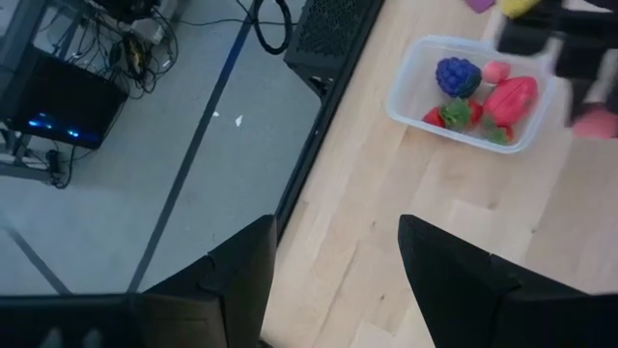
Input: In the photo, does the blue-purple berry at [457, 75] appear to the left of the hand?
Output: No
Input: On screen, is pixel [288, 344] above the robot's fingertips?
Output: No.
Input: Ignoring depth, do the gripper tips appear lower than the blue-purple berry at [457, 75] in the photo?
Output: Yes.
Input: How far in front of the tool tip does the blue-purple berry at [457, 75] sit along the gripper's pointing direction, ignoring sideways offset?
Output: 30.8cm from the fingertips.
